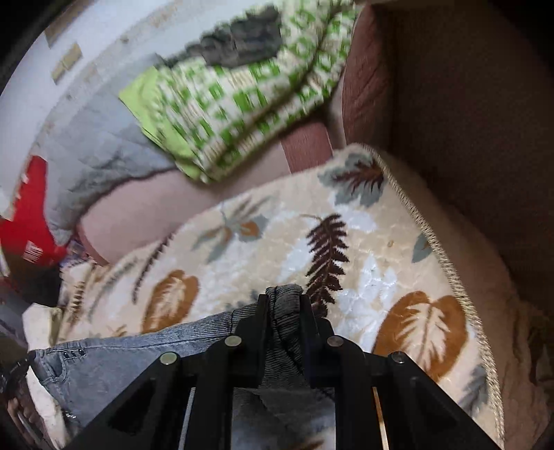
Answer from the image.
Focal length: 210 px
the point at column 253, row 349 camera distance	0.076 m
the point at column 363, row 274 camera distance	0.245 m
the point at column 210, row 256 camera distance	0.350 m
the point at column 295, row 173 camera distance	0.405 m
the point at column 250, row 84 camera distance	0.238 m
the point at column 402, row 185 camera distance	0.306 m
